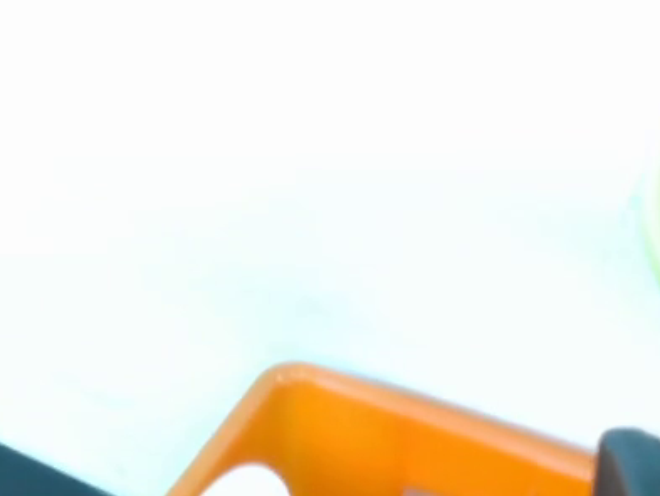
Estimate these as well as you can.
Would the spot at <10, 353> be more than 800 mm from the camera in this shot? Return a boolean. False
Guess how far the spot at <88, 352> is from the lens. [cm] Approx. 36.9 cm.
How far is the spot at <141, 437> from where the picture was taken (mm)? Approx. 382 mm.
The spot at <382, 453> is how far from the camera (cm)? Approx. 24.6 cm.
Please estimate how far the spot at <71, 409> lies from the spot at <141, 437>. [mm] Approx. 33 mm.
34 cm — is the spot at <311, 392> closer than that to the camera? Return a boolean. True
